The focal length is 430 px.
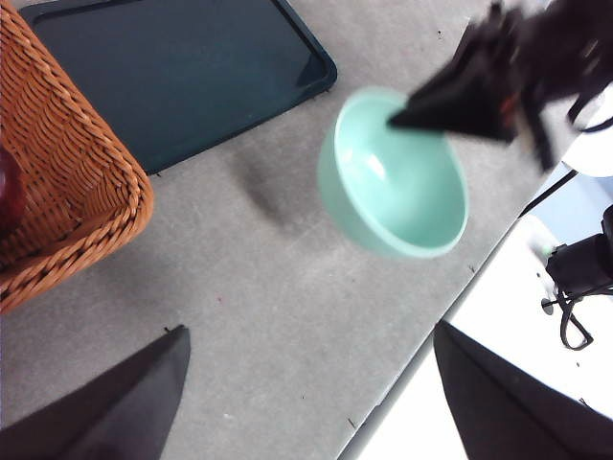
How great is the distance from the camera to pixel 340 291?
385 millimetres

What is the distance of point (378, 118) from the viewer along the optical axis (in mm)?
348

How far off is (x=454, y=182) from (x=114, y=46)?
305 millimetres

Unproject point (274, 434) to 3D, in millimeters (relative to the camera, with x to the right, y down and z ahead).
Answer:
(-28, 147, 314)

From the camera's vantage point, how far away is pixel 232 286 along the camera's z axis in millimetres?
341

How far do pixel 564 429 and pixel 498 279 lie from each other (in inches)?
17.62

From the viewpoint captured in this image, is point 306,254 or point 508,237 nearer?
point 306,254

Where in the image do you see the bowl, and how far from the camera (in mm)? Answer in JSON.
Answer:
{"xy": [395, 176], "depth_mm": 377}

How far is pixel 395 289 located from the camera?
414 mm

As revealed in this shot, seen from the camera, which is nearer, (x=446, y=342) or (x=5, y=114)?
(x=446, y=342)

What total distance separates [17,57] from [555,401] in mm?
336

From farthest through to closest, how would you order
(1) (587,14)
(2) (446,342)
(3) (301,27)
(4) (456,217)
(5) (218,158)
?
1. (3) (301,27)
2. (5) (218,158)
3. (4) (456,217)
4. (1) (587,14)
5. (2) (446,342)

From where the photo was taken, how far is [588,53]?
28.3cm

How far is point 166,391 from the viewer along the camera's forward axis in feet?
0.346

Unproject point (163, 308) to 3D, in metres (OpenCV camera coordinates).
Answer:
(-0.107, 0.055, 0.311)

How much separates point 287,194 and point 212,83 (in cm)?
12.3

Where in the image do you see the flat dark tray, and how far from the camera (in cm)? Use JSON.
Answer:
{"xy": [173, 67], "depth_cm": 38.9}

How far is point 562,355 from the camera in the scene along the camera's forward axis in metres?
0.488

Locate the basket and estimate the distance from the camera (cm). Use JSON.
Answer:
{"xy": [57, 183], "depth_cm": 29.8}

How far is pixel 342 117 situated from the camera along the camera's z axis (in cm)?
31.3
